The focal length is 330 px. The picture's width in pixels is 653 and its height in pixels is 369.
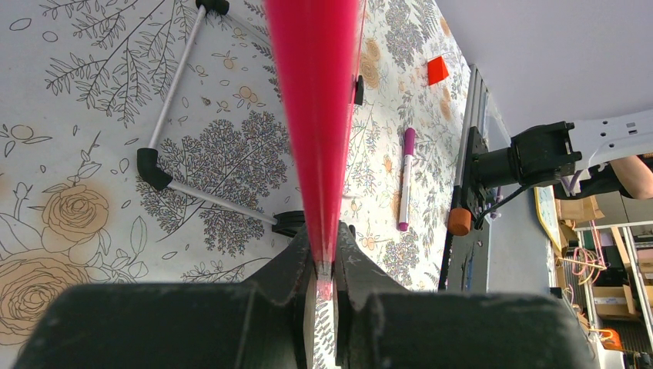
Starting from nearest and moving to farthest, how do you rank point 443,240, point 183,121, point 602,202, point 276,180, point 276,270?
point 276,270
point 183,121
point 276,180
point 443,240
point 602,202

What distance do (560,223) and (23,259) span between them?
137.97 inches

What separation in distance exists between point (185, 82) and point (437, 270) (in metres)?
0.35

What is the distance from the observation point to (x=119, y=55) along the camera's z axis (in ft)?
0.64

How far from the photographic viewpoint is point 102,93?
183 mm

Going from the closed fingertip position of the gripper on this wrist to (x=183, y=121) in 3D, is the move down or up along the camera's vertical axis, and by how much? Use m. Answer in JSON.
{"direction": "up", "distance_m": 0.062}

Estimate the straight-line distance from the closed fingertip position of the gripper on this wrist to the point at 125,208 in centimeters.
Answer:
11.3

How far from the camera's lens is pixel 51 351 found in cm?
3.2

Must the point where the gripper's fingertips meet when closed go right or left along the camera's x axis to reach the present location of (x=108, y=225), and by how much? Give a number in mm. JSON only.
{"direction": "left", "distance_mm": 113}

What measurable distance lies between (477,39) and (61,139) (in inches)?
30.80

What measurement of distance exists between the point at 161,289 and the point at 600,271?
14.573 feet

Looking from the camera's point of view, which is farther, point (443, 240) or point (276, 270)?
point (443, 240)

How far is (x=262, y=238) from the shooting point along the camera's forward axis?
9.46 inches

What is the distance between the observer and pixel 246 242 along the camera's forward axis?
0.23 m

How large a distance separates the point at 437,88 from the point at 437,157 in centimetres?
13.8

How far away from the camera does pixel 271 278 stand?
8.4 centimetres

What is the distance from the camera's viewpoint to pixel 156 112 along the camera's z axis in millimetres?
203

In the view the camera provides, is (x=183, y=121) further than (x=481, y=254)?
No

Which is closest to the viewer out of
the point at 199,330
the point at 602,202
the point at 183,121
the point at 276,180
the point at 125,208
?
the point at 199,330

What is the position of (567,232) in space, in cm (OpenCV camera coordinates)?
(216.0, 40.3, 296.1)

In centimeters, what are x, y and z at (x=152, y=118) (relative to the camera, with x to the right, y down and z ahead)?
(-10.7, -4.2, 20.0)

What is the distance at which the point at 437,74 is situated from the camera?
1.757ft

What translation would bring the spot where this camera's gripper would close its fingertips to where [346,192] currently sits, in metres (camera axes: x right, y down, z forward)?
(0.020, -0.014, 0.173)

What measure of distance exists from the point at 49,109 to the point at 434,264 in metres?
0.40

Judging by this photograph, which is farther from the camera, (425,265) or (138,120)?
(425,265)

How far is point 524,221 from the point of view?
77.9 centimetres

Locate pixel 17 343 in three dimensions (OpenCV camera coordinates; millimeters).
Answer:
(-132, 66, 140)
